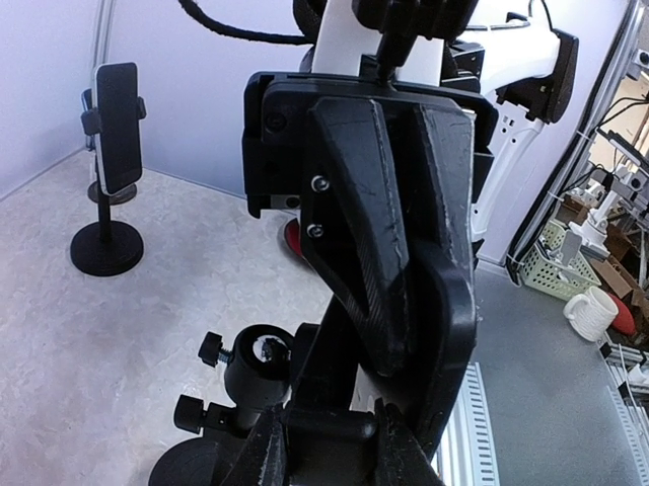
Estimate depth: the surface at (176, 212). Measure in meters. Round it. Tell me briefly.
The surface at (176, 212) appears at a camera distance of 0.58 m.
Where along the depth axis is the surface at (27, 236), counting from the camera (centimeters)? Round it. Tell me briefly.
The surface at (27, 236) lies at roughly 41 cm from the camera.
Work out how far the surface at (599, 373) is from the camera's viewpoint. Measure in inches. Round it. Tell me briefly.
Seen from the camera, the surface at (599, 373) lies at a depth of 21 in.
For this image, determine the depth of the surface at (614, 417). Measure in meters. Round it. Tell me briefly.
In camera coordinates, the surface at (614, 417) has a depth of 0.45 m.
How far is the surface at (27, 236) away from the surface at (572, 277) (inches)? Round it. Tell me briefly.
The surface at (572, 277) lies at a distance from the surface at (27, 236) of about 41 in.
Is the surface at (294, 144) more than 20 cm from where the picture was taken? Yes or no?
no
